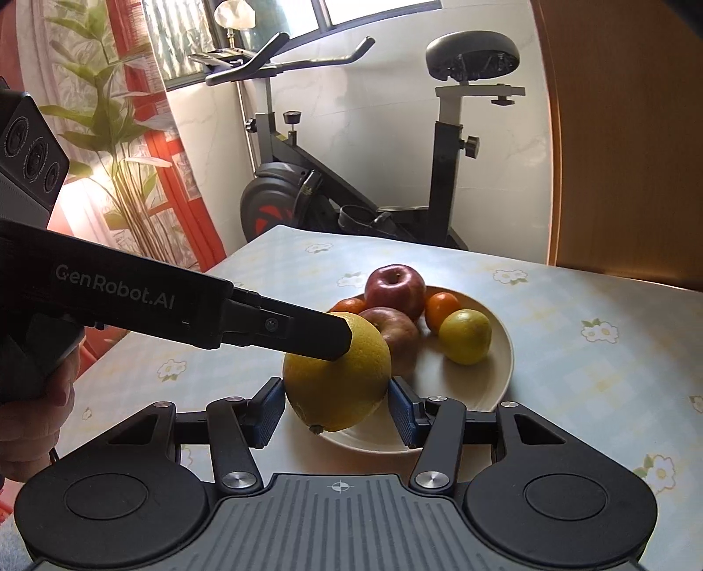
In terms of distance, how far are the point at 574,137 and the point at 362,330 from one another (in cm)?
36.8

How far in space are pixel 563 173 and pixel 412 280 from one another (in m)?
0.25

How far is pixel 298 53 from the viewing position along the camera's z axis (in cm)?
94.5

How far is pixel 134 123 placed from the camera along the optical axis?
0.63 m

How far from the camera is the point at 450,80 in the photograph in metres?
0.75

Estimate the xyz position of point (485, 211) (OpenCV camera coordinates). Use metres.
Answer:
(0.488, -0.316, 0.973)

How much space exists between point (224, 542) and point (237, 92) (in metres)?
1.54

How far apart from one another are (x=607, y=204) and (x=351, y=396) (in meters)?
0.41

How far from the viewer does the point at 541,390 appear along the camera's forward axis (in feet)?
0.75

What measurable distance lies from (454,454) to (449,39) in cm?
64.4

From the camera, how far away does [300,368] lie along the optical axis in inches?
5.05

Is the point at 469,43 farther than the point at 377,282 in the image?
Yes

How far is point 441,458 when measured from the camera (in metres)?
0.07

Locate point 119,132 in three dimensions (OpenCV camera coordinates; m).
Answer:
(-0.550, -0.438, 0.602)

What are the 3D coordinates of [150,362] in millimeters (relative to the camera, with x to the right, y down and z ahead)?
(-253, 76, 389)

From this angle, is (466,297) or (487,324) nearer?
(487,324)

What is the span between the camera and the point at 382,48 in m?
0.80

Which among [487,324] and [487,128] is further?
[487,128]

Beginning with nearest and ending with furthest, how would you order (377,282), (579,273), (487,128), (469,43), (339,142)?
(377,282)
(579,273)
(469,43)
(487,128)
(339,142)

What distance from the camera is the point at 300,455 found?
0.795 feet

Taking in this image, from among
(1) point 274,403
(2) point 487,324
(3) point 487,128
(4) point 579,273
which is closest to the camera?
(1) point 274,403

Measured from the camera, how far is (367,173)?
1143 mm

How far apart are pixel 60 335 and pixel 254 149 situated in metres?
1.38
